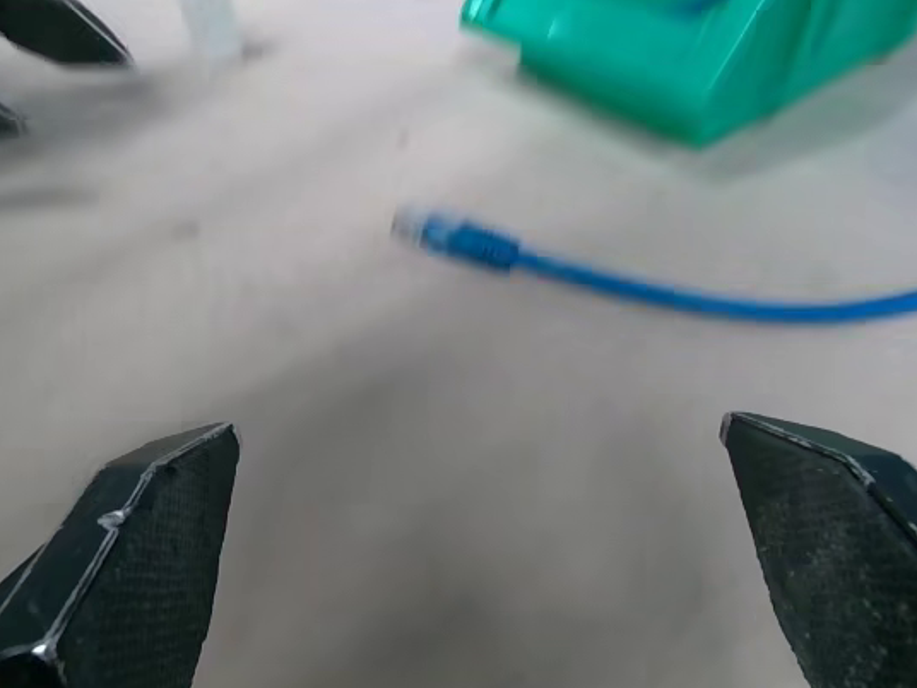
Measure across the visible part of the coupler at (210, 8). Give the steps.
Real size ≈ 2.1 cm
Edge pixels: (184, 14), (232, 5)
Size in the image = √((232 - 184)² + (14 - 5)²) = 49 px
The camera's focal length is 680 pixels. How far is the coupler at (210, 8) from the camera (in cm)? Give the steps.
Depth = focal length · real size / size in the image = 680 · 2.1 / 49 = 29.1 cm
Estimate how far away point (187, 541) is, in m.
0.08
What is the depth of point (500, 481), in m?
0.13
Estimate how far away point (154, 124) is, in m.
0.27
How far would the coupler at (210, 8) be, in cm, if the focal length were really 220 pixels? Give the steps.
Depth = focal length · real size / size in the image = 220 · 2.1 / 49 = 9.4 cm
